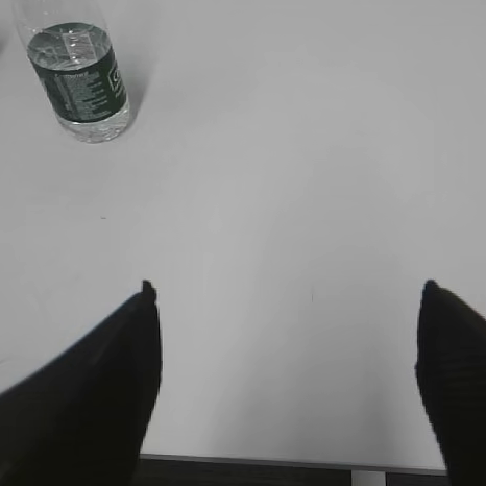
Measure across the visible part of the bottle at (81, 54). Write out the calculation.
Actual span ≈ 6.0 cm
Opposite edges: (36, 72), (111, 44)
Span in pixels = sqrt((111 - 36)^2 + (72 - 44)^2) = 80 px
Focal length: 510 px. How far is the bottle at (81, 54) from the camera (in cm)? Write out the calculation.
Depth = focal length * actual span / span in pixels = 510 * 6.0 / 80 = 38.2 cm
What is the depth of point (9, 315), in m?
0.356
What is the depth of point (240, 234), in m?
0.402
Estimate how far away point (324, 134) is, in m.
0.465
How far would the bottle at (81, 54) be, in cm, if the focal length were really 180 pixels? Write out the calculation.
Depth = focal length * actual span / span in pixels = 180 * 6.0 / 80 = 13.5 cm
